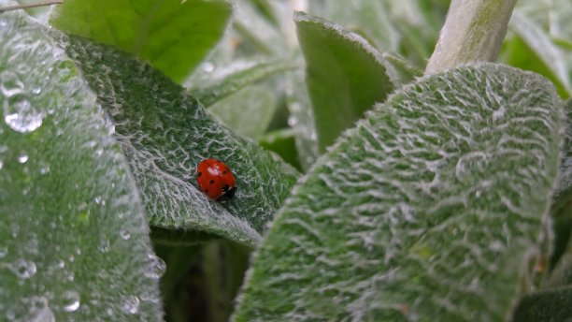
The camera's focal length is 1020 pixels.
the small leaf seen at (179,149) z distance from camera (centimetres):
15.4
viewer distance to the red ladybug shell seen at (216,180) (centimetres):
14.6
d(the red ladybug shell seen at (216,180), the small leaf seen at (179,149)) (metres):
0.010
